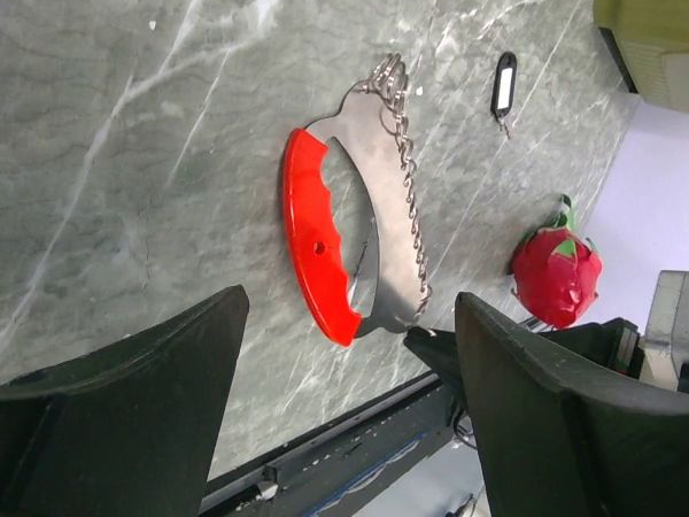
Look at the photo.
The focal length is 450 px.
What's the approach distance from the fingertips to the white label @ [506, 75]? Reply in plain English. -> The along-axis distance from the fingertips to the white label @ [506, 75] works out to 23.8 centimeters.
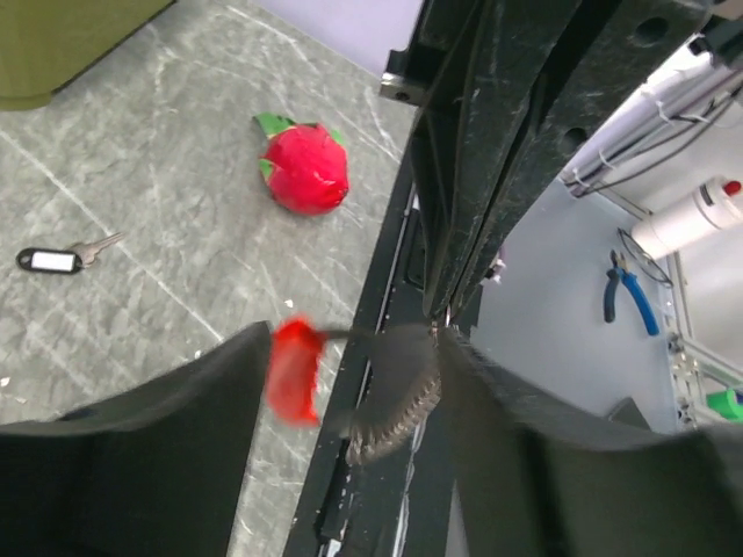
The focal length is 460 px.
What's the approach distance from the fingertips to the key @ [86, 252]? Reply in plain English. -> The along-axis distance from the fingertips to the key @ [86, 252] works out to 19.6 centimeters.
